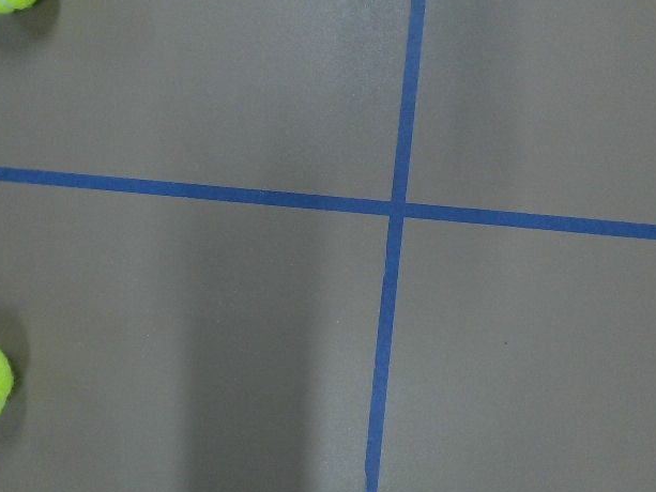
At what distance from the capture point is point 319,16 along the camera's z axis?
1.139 ft

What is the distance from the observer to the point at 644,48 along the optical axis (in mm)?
335

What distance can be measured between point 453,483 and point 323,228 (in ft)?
0.656

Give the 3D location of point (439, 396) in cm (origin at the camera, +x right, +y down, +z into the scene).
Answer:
(7.7, 10.5, 34.3)

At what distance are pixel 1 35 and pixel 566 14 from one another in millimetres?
403

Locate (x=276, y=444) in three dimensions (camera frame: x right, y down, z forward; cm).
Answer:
(-3.6, 14.1, 34.9)

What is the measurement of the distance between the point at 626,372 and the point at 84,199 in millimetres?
400

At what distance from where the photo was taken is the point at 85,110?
14.01 inches

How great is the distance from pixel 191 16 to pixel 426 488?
0.373 m

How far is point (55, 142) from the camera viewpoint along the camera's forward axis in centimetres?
35.7

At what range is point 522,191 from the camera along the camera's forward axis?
0.340 metres

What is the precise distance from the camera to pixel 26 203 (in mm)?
358

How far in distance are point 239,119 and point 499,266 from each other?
0.687 feet

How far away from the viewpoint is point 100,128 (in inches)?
13.99

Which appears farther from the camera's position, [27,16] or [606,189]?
[27,16]

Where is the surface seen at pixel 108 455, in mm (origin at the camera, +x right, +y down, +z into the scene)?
(-158, 151, 355)

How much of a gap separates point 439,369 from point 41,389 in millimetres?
287

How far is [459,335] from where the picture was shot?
0.343 m

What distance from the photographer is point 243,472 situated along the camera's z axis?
0.351m
